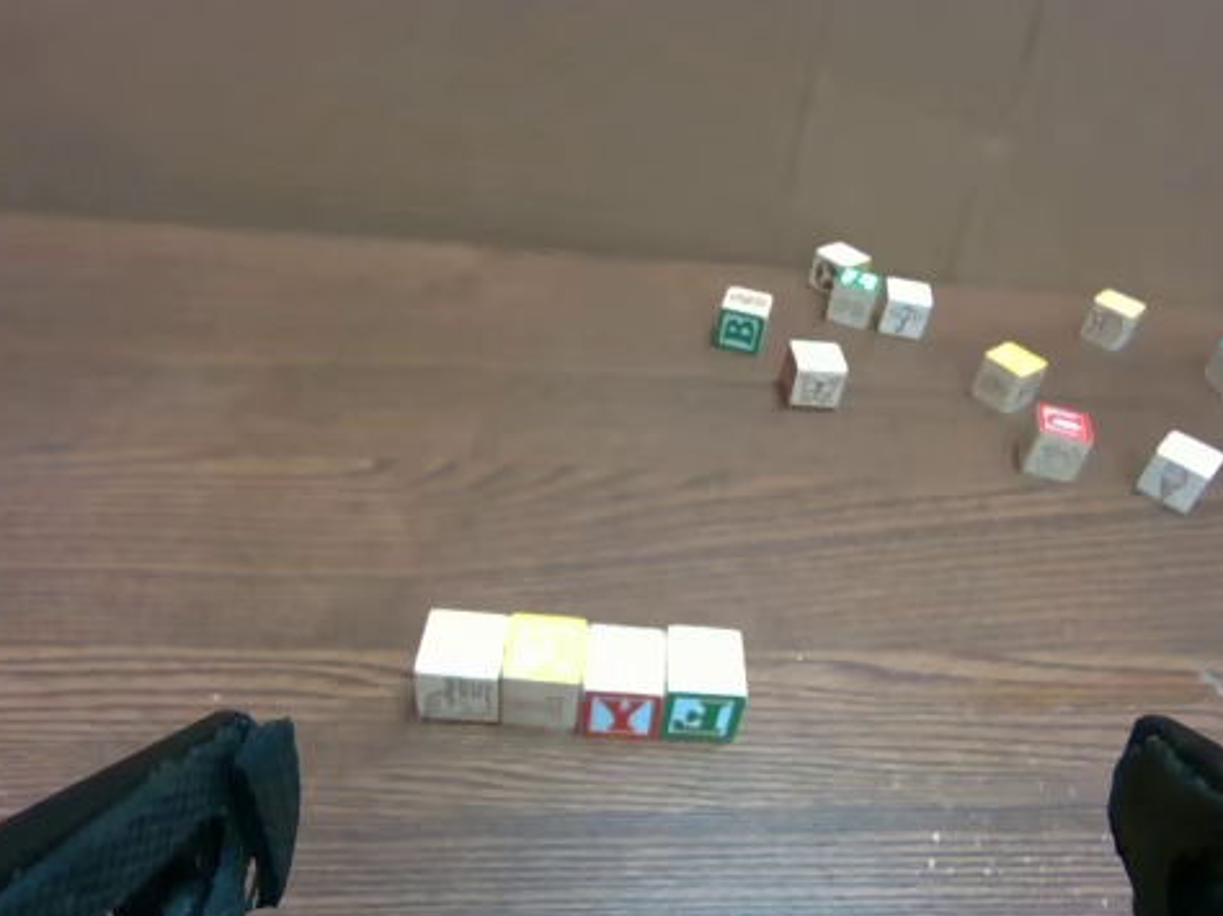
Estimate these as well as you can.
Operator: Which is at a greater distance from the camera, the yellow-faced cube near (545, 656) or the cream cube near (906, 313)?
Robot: the cream cube
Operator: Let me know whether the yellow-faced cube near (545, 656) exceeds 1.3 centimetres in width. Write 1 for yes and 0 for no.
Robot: 1
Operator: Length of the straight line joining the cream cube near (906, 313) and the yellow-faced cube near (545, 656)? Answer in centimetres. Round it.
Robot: roughly 38 centimetres
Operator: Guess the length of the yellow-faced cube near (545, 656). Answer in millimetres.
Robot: roughly 41 millimetres
